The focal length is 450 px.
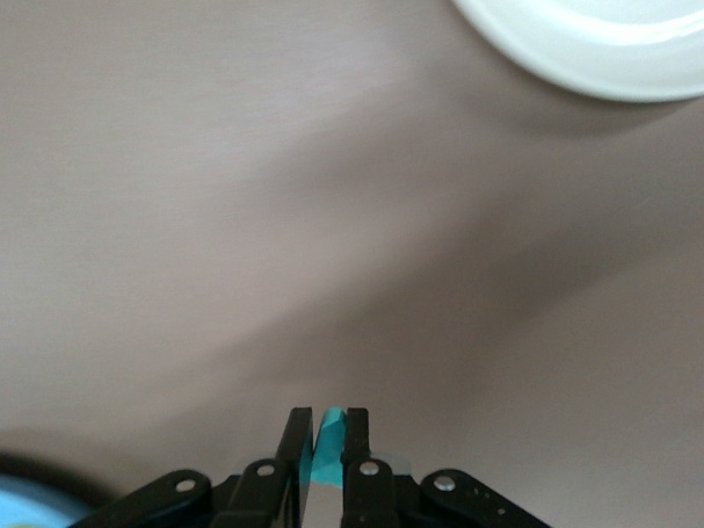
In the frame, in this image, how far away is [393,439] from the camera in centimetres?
24.8

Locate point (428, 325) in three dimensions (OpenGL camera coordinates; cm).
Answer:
(3.9, -3.1, -22.7)

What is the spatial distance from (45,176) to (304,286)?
13.1cm

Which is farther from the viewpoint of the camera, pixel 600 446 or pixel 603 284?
pixel 600 446

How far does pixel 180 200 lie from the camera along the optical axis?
21.1 cm

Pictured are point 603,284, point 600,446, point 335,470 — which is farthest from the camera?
point 600,446

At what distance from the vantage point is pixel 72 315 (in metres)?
0.230

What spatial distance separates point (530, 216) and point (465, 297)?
0.162 feet

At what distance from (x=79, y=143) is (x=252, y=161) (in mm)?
79

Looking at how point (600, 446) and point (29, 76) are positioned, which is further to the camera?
point (600, 446)

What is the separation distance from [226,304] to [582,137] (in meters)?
0.186

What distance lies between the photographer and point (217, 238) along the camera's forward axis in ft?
0.711

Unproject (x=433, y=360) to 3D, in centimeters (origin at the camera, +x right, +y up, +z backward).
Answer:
(4.2, -5.0, -23.3)

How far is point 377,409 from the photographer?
24.2 centimetres

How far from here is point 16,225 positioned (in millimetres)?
217

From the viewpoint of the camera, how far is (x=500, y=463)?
25.1cm

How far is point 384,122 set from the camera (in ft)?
0.654

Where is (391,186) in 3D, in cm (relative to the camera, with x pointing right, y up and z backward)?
(1.8, 3.6, -20.8)

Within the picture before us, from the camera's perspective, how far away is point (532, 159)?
0.203 m

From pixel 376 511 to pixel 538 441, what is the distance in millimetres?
188

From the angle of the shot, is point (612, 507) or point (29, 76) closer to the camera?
point (29, 76)

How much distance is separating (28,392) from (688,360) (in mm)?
352

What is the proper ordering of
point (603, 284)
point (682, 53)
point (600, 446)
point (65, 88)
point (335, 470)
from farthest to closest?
point (600, 446), point (603, 284), point (65, 88), point (682, 53), point (335, 470)
